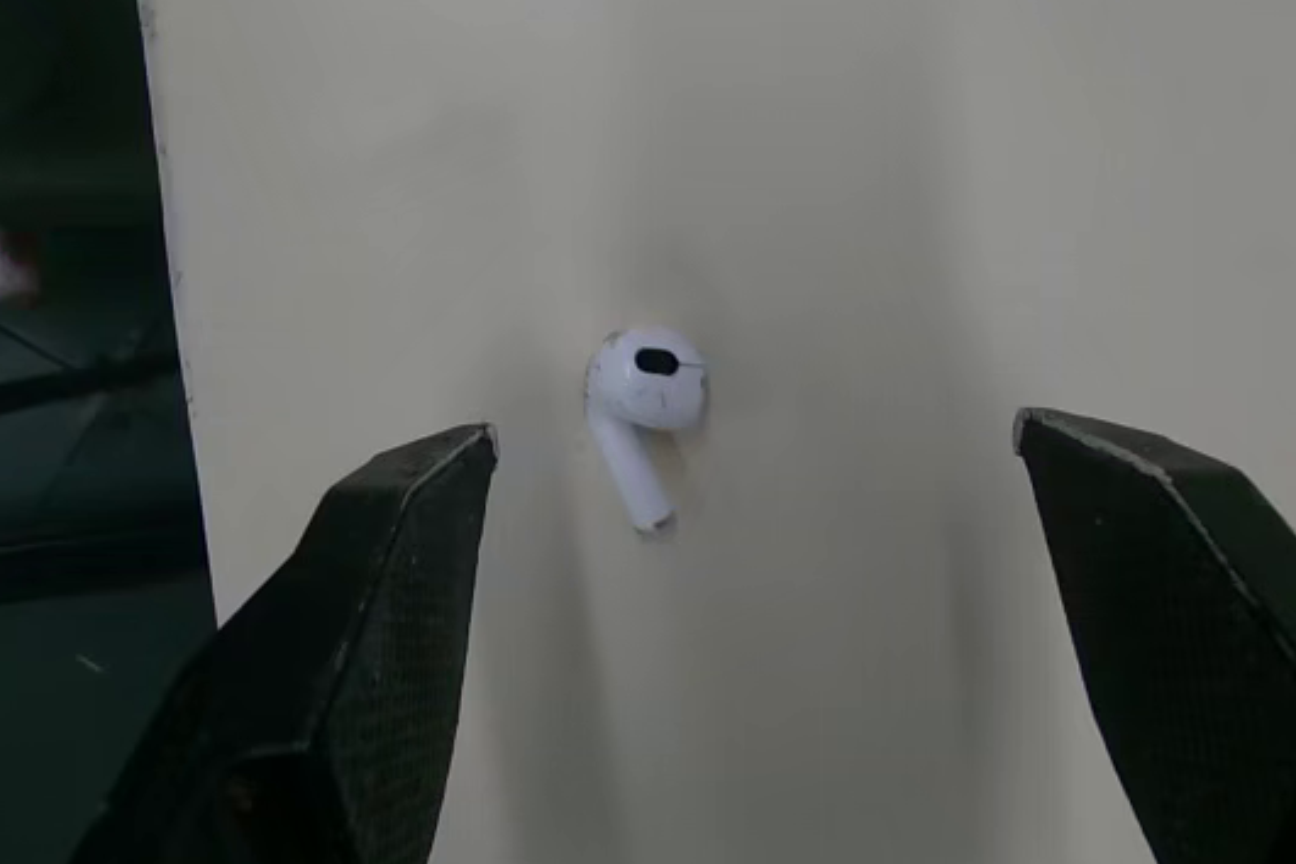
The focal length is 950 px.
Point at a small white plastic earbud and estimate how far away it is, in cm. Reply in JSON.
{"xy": [645, 384], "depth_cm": 13.8}
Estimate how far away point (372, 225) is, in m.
0.135
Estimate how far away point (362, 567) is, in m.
0.068
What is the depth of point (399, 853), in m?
0.070
